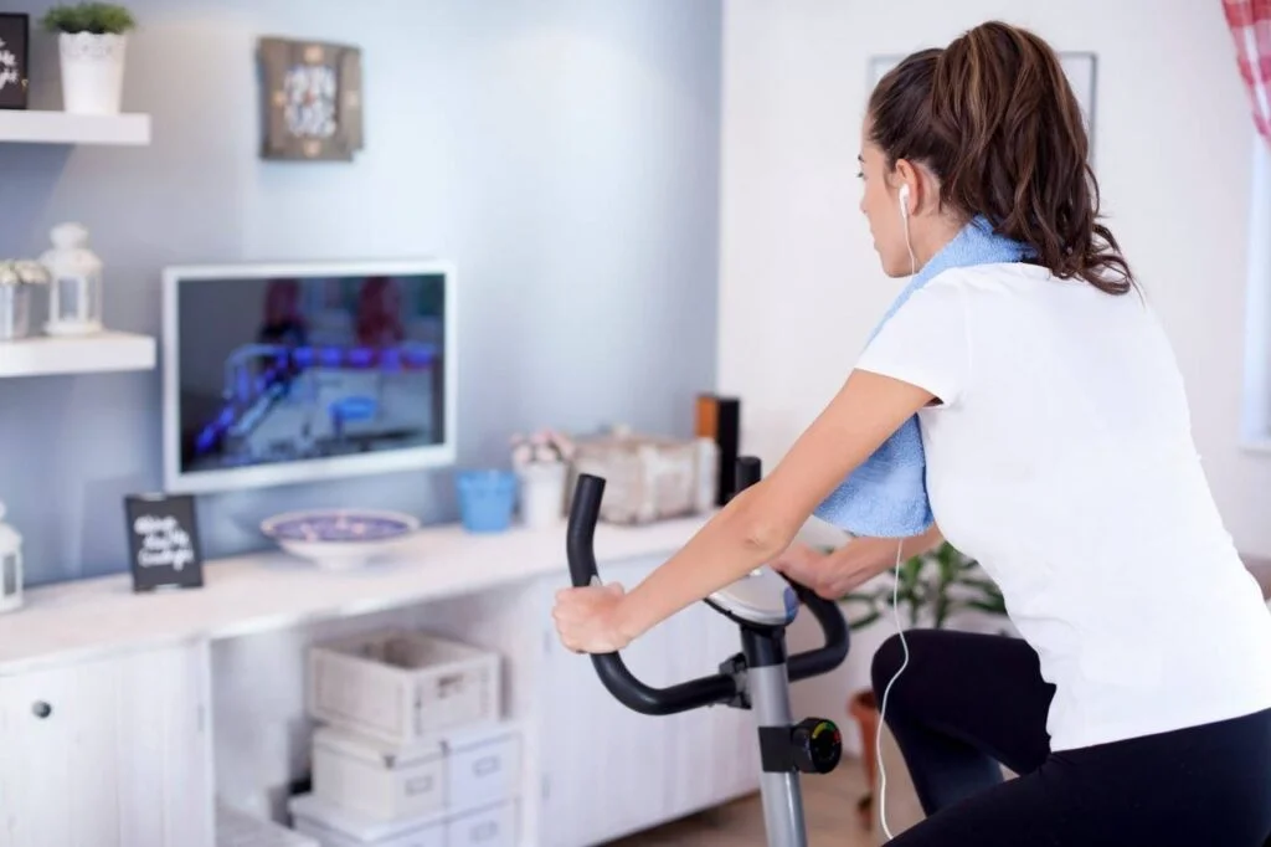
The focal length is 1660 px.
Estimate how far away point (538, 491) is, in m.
3.719
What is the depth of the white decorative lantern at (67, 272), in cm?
297.3
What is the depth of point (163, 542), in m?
3.102
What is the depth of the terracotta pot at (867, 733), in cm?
389.5
